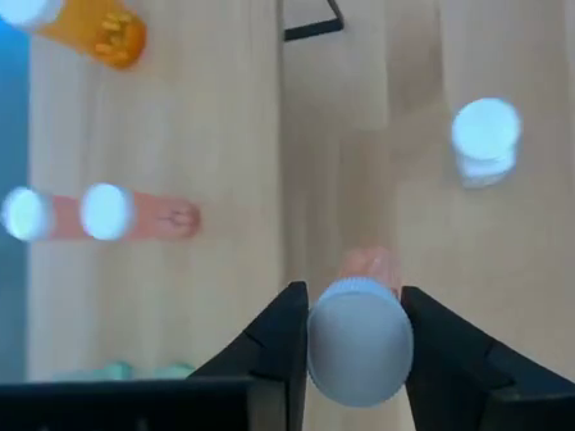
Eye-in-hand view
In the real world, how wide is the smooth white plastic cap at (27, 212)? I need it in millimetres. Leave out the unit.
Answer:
27
